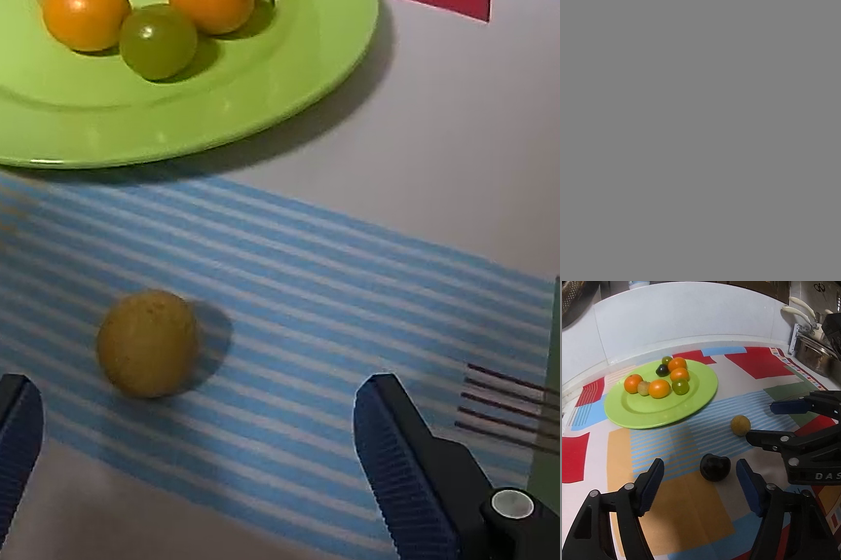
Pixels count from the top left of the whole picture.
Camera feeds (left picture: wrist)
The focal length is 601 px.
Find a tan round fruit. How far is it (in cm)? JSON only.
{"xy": [146, 342], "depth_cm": 13.9}
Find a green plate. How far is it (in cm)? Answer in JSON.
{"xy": [287, 97], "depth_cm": 19.5}
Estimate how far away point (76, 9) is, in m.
0.219
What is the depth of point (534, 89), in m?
0.223
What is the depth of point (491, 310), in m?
0.162
